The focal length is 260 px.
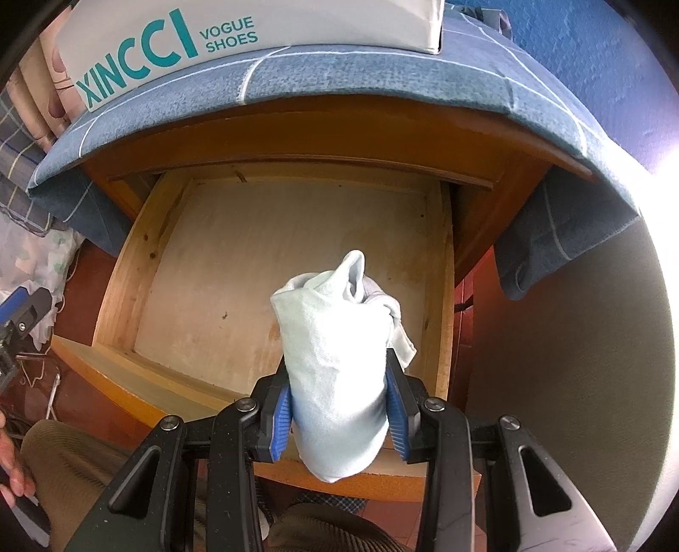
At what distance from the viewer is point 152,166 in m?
0.175

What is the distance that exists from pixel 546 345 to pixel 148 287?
1.563 ft

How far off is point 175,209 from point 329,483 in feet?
1.245

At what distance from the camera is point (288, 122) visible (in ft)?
0.434

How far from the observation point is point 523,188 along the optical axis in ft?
0.437

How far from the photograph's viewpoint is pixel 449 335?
0.597 ft

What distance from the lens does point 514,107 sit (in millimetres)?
53

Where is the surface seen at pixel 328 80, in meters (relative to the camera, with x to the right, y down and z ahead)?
(-0.003, -0.065, 0.063)

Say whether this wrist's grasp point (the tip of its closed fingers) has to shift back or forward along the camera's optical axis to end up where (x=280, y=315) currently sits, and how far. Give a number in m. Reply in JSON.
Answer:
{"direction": "back", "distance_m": 0.035}

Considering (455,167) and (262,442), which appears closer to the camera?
(262,442)

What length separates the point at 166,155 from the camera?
0.536ft

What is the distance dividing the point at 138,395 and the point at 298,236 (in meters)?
0.237

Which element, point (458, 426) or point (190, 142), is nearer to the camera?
point (458, 426)

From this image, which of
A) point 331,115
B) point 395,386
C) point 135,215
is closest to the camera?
point 395,386

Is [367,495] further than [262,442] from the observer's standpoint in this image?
Yes

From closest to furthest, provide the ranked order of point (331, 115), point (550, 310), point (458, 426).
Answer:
point (458, 426)
point (331, 115)
point (550, 310)

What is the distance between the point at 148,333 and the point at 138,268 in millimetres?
84

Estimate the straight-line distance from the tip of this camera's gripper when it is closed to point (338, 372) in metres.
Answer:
0.045

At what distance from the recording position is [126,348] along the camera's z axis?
24.5 centimetres

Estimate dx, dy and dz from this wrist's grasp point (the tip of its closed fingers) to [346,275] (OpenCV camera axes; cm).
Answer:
(0.2, -4.1, -3.0)

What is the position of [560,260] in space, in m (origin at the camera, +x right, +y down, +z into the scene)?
(0.149, -0.018, 0.127)

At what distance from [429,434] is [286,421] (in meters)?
0.049

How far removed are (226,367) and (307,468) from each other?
186mm

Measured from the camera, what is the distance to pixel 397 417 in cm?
7.8

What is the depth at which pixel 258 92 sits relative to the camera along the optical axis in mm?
67

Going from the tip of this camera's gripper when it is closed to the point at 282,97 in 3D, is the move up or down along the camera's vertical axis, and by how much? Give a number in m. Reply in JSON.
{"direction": "up", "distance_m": 0.100}

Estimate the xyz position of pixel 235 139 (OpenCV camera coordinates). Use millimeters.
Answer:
(-71, -102, 149)
